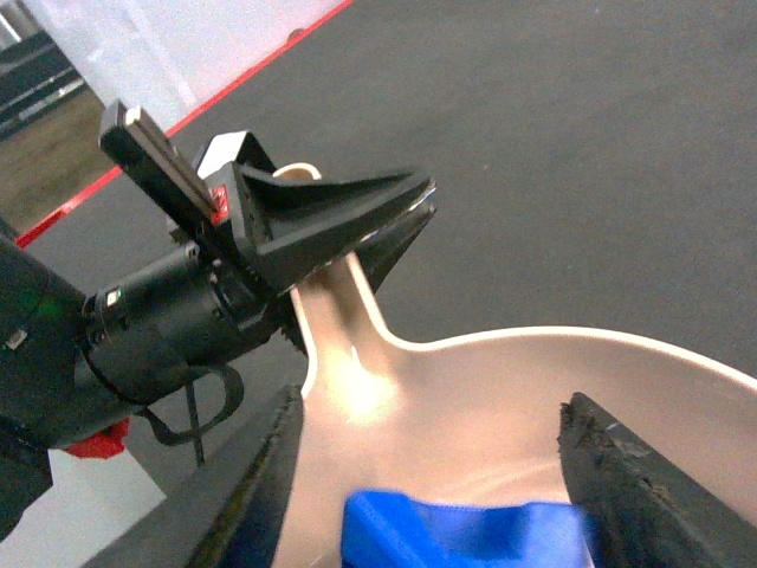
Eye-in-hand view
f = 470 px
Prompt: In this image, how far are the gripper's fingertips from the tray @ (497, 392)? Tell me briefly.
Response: My estimate: 0.079 meters.

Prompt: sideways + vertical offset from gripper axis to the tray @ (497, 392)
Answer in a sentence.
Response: The gripper should go 0.029 meters to the right and 0.047 meters down.

